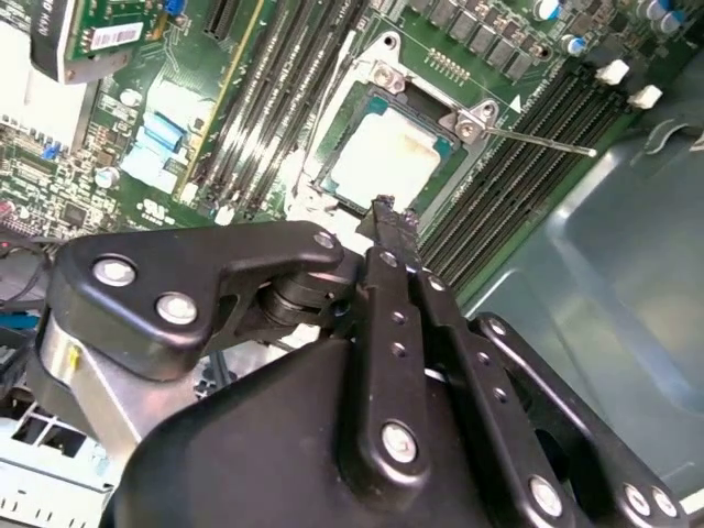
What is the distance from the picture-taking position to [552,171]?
0.717 feet

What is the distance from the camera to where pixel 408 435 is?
6.4 centimetres

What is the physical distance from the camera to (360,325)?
9.2 cm

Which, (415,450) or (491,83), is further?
(491,83)

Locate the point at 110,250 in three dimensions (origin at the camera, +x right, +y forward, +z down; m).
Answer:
(-0.041, 0.073, -0.002)

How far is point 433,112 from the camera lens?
205 millimetres

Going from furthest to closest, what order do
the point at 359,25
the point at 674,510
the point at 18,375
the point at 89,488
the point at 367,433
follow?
the point at 89,488 > the point at 18,375 > the point at 359,25 > the point at 674,510 > the point at 367,433

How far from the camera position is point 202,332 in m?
0.070

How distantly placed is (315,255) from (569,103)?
0.527 feet

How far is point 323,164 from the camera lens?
0.218 m

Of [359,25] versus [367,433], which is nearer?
[367,433]

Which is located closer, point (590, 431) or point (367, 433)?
point (367, 433)

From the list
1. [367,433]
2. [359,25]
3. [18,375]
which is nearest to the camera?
[367,433]

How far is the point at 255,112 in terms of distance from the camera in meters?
0.205

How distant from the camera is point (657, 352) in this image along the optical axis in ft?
0.490

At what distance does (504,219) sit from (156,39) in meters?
0.186

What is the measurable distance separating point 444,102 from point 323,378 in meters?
0.161

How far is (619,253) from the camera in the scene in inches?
7.28

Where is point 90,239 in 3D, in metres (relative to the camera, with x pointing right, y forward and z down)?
(-0.044, 0.073, -0.004)

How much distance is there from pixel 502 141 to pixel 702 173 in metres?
0.081

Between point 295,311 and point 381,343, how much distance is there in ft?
0.112

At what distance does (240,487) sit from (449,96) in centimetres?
19.1

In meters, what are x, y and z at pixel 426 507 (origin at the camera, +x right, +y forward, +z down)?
(0.011, 0.062, 0.035)
